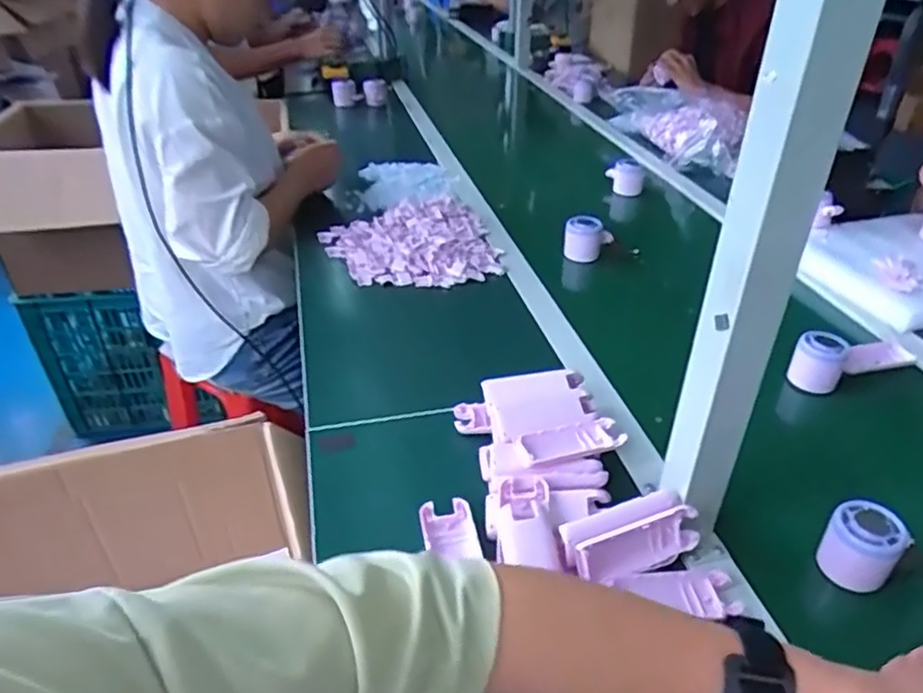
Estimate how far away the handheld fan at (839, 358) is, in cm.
79.2
